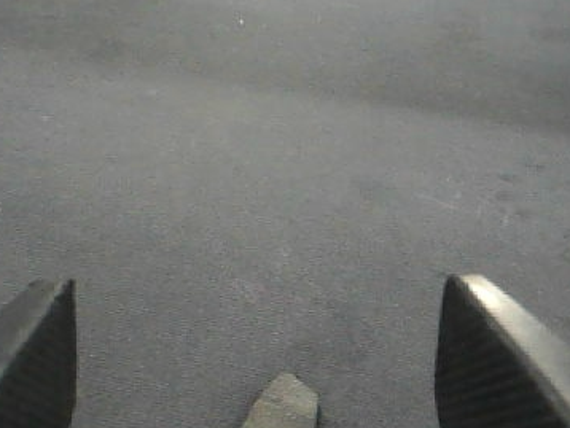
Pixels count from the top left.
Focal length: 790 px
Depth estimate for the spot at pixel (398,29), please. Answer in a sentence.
The depth is 88.1 cm.

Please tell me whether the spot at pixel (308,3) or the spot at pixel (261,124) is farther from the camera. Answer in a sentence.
The spot at pixel (308,3) is more distant.

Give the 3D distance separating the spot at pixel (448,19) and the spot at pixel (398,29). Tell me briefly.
~7.7 cm

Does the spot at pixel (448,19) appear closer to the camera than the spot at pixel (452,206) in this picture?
No.

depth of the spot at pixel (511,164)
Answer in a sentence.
It's 65.1 cm away.

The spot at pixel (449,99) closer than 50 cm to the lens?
No.

